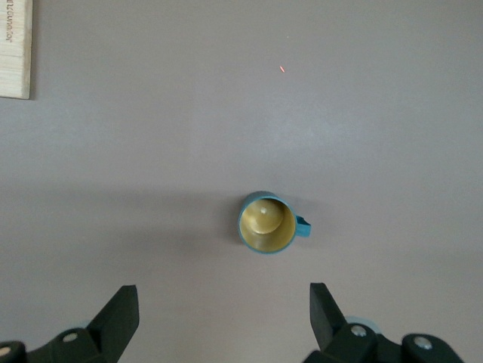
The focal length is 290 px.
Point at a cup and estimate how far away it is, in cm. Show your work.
Pixel: (269, 224)
Edges: (249, 247), (288, 204)
Size in the image = √((288 − 249)² + (247 − 204)²) = 58 px
Actual size ≈ 9.6 cm
Distance = focal length × actual size ÷ size in the image = 290 × 9.6 ÷ 58 = 48.0 cm
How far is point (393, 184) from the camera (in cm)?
49.0
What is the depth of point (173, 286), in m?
0.511
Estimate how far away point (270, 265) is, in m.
0.505
